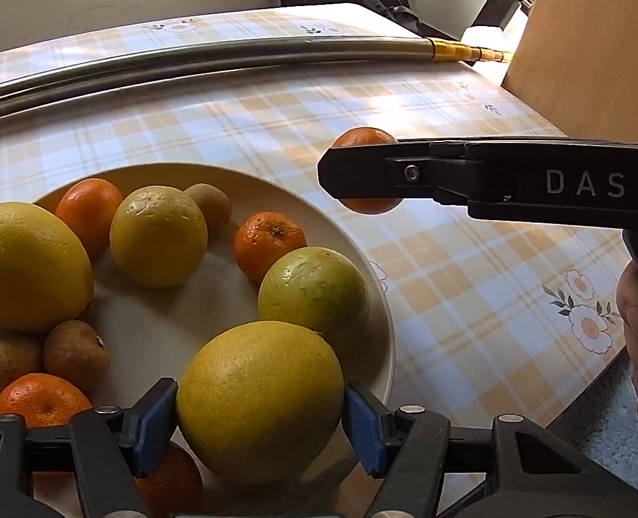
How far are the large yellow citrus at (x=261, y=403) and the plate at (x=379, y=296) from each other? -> 10.3 centimetres or so.
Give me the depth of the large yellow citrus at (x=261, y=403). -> About 11.2 centimetres.
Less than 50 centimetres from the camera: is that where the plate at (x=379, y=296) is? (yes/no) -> yes
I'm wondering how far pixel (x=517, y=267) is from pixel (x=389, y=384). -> roughly 16.1 centimetres
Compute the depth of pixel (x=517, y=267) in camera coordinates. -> That's 28.5 centimetres.
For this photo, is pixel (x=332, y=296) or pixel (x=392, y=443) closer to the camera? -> Pixel (x=392, y=443) is closer.
